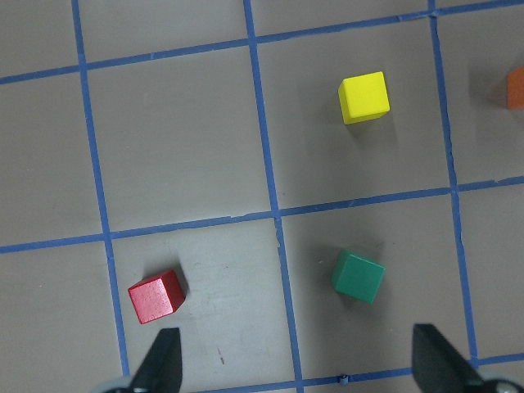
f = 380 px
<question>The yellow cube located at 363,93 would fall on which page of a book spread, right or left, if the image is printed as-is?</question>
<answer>Right</answer>
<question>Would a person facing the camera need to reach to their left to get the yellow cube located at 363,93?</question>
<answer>Yes</answer>
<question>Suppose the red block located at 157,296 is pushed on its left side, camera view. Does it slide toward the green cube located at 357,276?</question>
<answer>Yes</answer>
